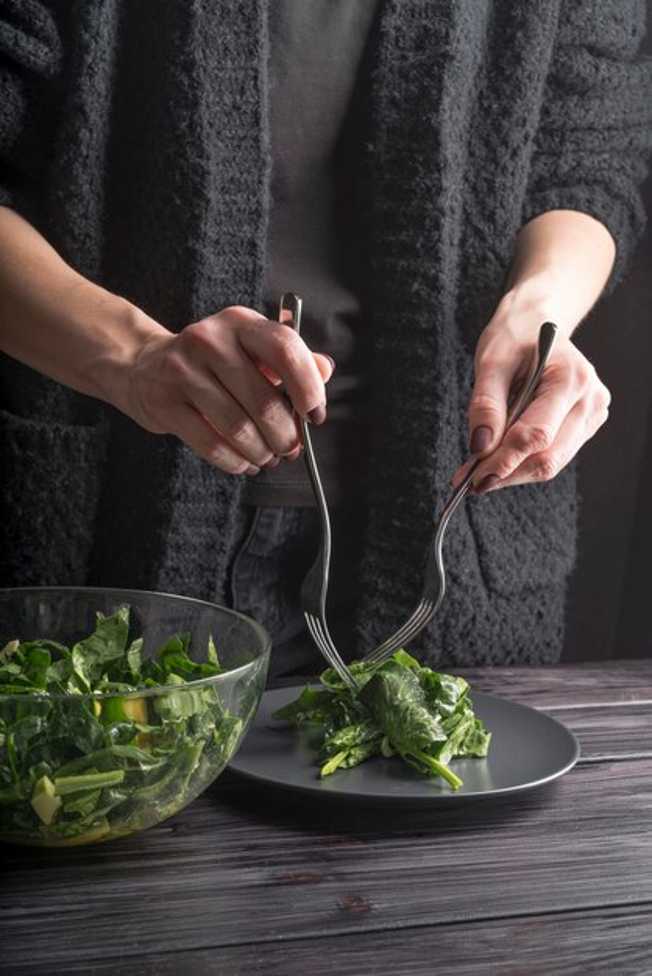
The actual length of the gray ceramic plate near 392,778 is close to 0.171 m.
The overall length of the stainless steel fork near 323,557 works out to 0.213 m.
